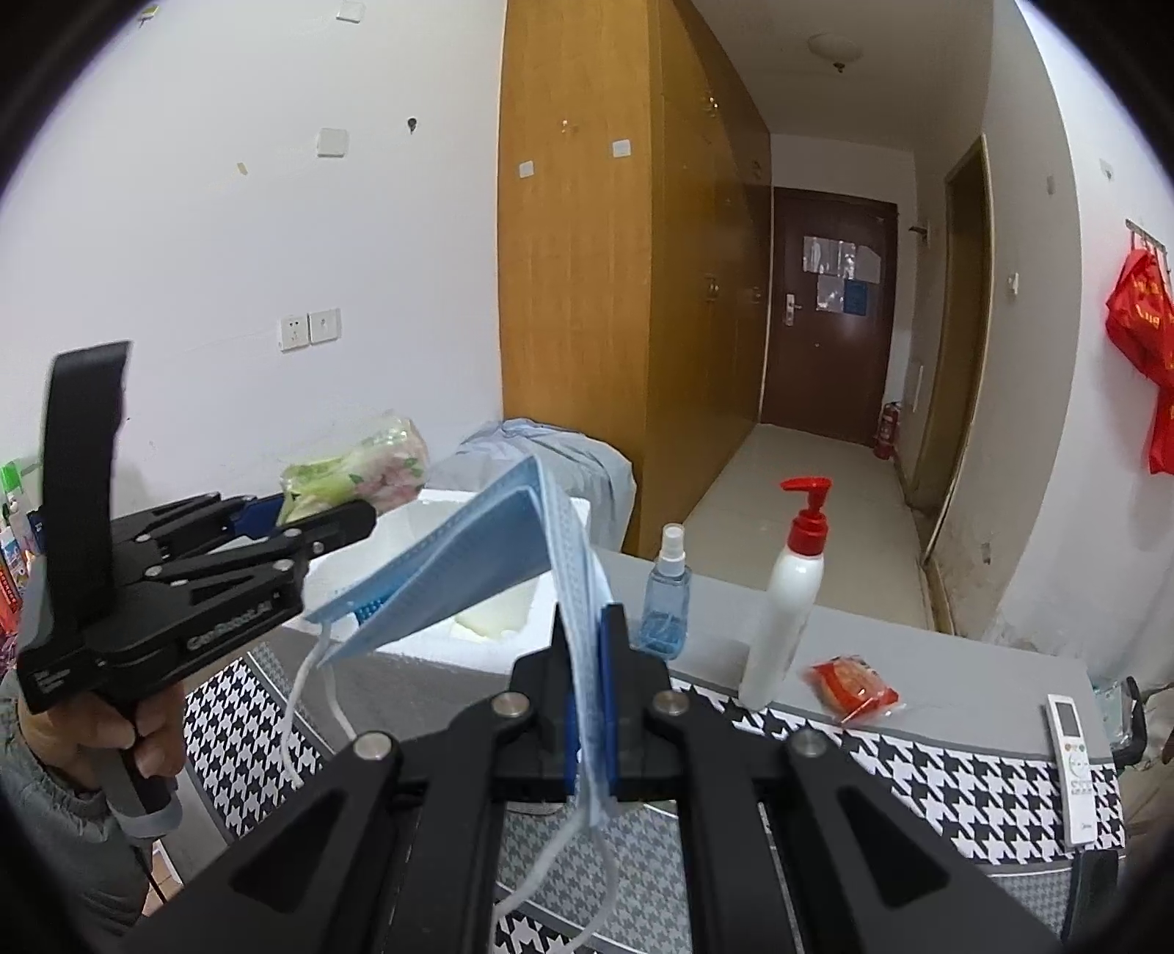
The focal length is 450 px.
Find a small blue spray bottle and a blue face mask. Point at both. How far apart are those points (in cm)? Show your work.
Small blue spray bottle: pixel (667, 595), depth ≈ 37.6 cm
Blue face mask: pixel (469, 564), depth ≈ 13.0 cm
Offset in the image plane ≈ 12.1 cm
Depth offset = 37.6 − 13.0 = 24.6 cm
Distance = √(offset in the image plane² + depth offset²) = √(12.1² + 24.6²) = 27.4 cm
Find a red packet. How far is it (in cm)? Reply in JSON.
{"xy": [850, 685], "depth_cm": 31.9}
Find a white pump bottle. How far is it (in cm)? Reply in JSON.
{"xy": [788, 602], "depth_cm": 28.8}
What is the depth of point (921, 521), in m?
2.06
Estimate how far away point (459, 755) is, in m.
0.06
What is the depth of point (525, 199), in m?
1.29
